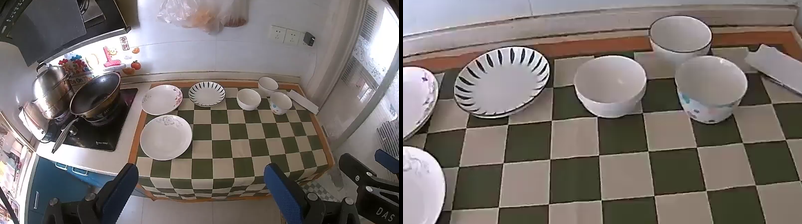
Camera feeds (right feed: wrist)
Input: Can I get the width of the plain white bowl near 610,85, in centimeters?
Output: Looks like 11.7 centimeters.
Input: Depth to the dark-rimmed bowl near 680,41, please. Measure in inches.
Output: About 30.5 inches from the camera.
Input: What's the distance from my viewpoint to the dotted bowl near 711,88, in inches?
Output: Somewhere near 27.5 inches.
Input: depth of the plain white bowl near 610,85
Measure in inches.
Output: It's 28.4 inches away.
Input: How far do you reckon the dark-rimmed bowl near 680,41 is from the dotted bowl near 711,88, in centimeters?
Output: Around 13.2 centimeters.
